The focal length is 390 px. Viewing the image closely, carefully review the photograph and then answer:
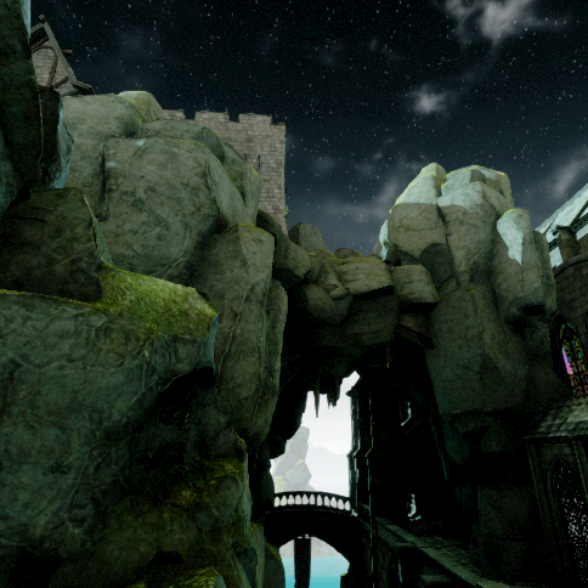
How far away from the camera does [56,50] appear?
25116mm

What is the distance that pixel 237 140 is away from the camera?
27160 millimetres

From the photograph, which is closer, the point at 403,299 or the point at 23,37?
the point at 23,37

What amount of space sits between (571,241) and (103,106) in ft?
91.4

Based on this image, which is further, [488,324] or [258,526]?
[488,324]

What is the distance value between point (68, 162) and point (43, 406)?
215 inches

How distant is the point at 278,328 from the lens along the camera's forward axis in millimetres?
11512

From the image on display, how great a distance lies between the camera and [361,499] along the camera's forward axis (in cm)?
3553

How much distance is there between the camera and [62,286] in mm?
5541

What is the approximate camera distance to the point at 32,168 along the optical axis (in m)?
4.95

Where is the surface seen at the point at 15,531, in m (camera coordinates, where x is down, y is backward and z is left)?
(2.42, -4.18, 2.85)

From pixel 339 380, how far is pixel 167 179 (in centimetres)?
1656

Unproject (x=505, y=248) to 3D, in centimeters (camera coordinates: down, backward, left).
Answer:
(-246, -2010, -1119)

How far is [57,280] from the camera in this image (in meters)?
5.55

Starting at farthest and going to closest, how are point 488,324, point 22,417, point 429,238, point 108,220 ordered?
point 429,238 > point 488,324 > point 108,220 > point 22,417

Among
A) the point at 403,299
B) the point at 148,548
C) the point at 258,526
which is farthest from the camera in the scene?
the point at 403,299

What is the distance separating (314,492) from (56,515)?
128 ft

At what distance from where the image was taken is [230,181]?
12.4 m

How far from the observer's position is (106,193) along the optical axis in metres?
10.0

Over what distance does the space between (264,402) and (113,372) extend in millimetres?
6214

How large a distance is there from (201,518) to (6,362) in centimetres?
327

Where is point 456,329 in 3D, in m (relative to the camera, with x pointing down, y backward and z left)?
(1.78, -19.88, -8.36)

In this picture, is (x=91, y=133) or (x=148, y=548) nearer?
(x=148, y=548)
